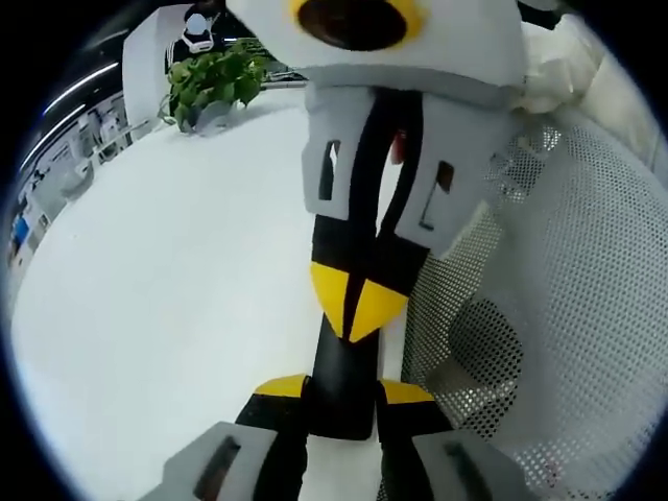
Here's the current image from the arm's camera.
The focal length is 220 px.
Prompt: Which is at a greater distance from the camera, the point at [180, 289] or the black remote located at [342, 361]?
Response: point at [180, 289]

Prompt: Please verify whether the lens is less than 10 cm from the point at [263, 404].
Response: yes

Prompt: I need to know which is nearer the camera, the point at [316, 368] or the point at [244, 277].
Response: point at [316, 368]

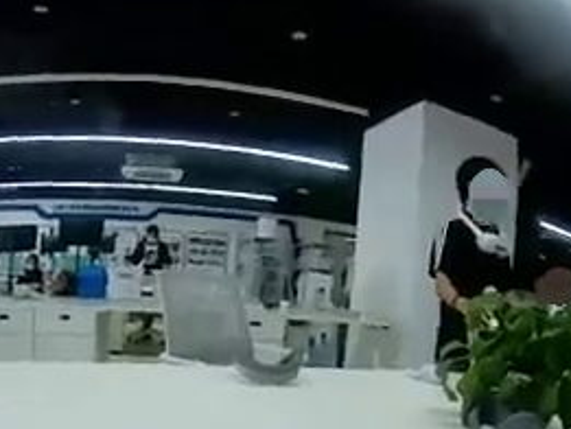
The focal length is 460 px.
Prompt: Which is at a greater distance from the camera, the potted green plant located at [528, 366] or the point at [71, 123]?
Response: point at [71, 123]

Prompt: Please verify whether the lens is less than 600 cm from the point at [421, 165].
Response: yes

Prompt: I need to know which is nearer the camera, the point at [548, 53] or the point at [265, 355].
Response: point at [265, 355]

